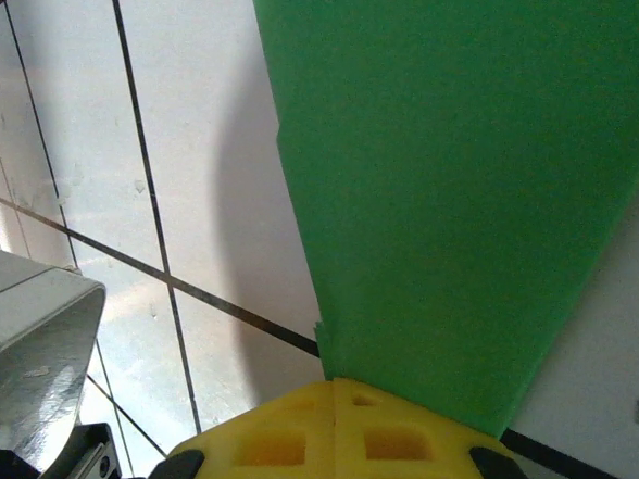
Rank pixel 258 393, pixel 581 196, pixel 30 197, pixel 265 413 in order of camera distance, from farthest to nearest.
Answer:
pixel 30 197
pixel 258 393
pixel 265 413
pixel 581 196

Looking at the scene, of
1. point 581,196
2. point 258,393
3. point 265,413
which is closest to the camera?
point 581,196

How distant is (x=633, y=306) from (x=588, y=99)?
25mm

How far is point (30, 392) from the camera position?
0.077 m

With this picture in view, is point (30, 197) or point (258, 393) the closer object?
point (258, 393)

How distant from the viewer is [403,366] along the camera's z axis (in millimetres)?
77

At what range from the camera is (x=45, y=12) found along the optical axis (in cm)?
15.1

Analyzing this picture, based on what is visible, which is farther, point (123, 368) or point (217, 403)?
point (123, 368)

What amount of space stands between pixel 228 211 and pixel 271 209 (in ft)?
0.054

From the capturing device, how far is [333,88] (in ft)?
0.233

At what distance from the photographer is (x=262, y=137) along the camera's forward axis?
0.089 m

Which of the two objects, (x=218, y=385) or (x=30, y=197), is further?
(x=30, y=197)

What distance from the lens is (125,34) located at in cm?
11.6

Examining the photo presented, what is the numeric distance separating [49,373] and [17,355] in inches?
0.61

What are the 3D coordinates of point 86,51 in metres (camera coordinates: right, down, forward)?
(-0.074, -0.059, 0.136)

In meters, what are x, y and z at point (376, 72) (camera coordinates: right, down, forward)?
(0.009, -0.025, 0.064)

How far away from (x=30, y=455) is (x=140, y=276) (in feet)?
0.243

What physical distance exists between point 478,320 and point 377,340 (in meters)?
0.021

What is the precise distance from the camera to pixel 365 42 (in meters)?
0.064

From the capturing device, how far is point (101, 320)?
0.208 meters

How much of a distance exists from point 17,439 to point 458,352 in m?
0.083

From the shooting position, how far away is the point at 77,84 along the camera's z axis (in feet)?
0.484

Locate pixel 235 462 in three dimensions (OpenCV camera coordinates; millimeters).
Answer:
(-12, 33, 63)
